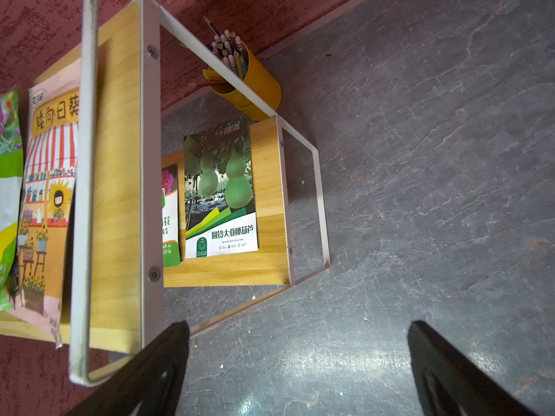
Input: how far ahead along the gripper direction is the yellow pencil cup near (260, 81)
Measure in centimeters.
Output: 41.2 cm ahead.
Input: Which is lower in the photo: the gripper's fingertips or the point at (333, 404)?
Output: In the photo, the point at (333, 404) appears lower than the gripper's fingertips.
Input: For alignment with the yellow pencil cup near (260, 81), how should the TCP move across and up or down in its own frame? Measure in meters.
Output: Shift 0.066 m left and 0.083 m up.
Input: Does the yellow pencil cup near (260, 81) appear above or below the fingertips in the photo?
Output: In the photo, the yellow pencil cup near (260, 81) is above the fingertips.
